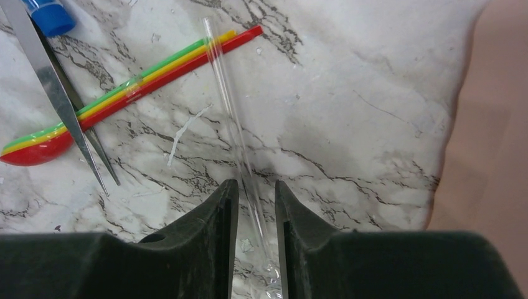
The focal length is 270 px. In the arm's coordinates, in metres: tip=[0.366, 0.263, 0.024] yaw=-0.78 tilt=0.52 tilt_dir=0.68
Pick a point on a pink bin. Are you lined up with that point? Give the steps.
Pink bin: pixel (492, 124)
Going straight down, the gripper lands at: (255, 179)
Error right in the image ≈ 0.102 m
Error up in the image ≈ 0.039 m
Image right, in the arm's axes = (cos(yaw), sin(yaw)) = (cos(-0.78), sin(-0.78)) = (0.711, -0.703)
Image up, in the arm's axes = (-sin(yaw), cos(yaw)) = (0.703, 0.711)
Move = error right × image right + error up × image up = 0.102 × (0.711, -0.703) + 0.039 × (0.703, 0.711) = (0.100, -0.044) m
Goal = tip + move = (0.366, 0.263) + (0.100, -0.044) = (0.466, 0.219) m
Distance to move = √(0.100² + (-0.044)²) = 0.109 m
Lined up (within 0.02 m)? 0.109 ≥ 0.02, so no
